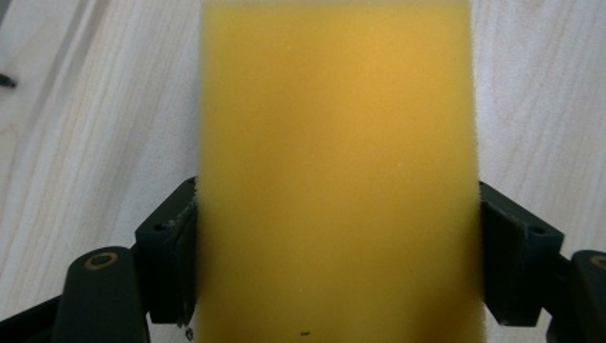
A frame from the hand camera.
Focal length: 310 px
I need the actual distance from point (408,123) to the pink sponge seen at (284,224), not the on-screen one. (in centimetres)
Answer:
pink sponge not found
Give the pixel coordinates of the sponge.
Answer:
(336,172)
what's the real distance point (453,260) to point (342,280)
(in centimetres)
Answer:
2.7
